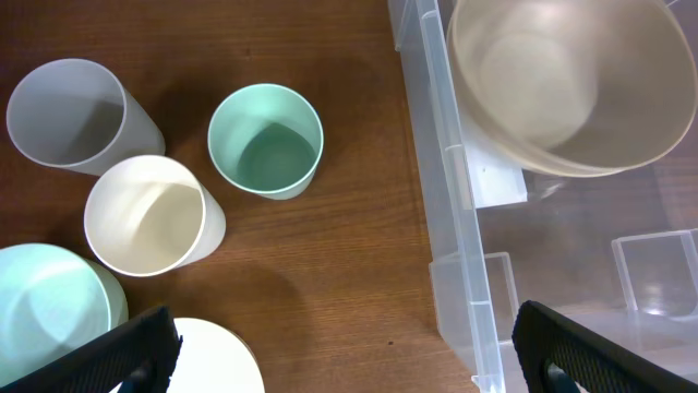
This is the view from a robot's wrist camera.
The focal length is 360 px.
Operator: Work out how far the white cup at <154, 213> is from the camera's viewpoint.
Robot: about 11.4 in
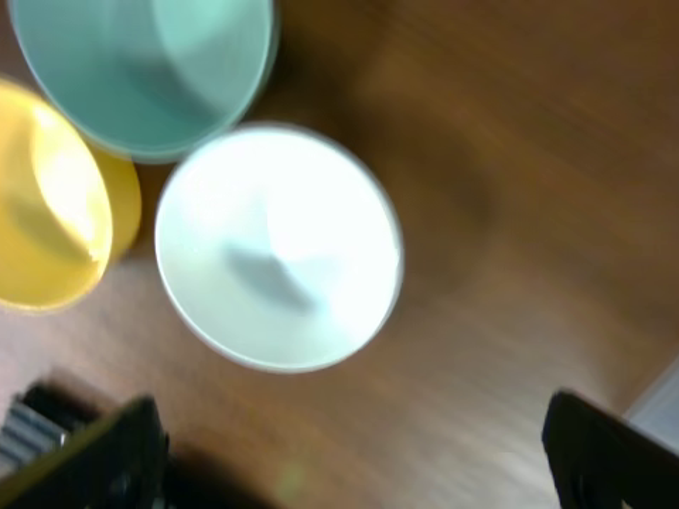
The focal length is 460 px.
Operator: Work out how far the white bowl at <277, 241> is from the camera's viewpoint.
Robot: about 10.8 in
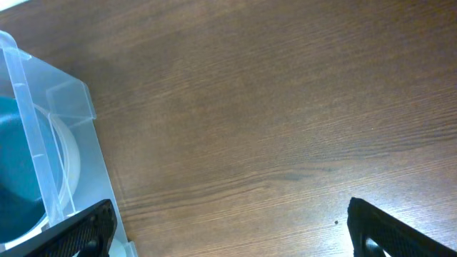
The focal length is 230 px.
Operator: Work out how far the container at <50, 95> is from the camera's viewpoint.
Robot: about 11.9 in
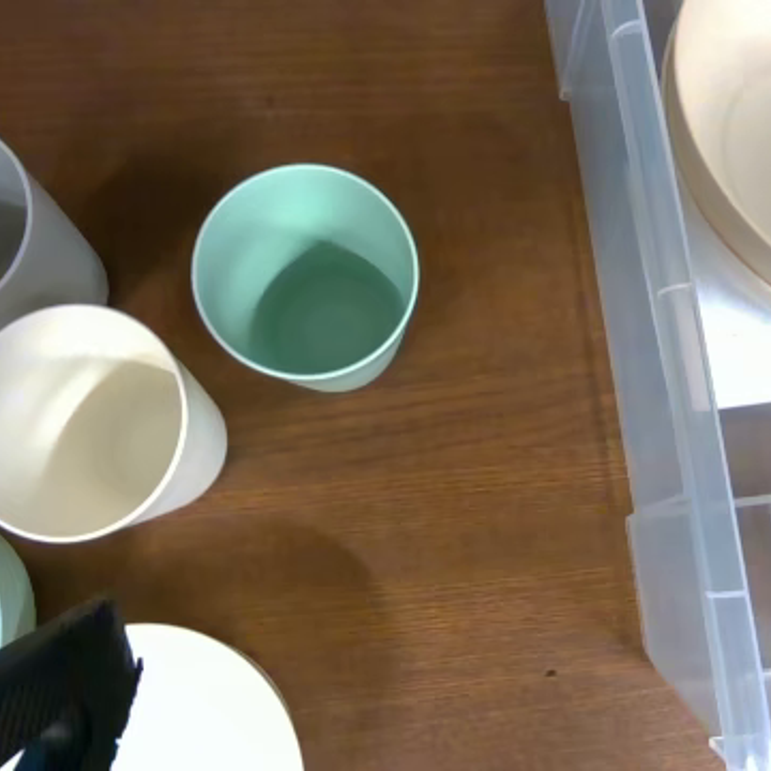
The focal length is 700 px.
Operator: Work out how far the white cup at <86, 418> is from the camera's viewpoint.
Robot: about 11.4 in
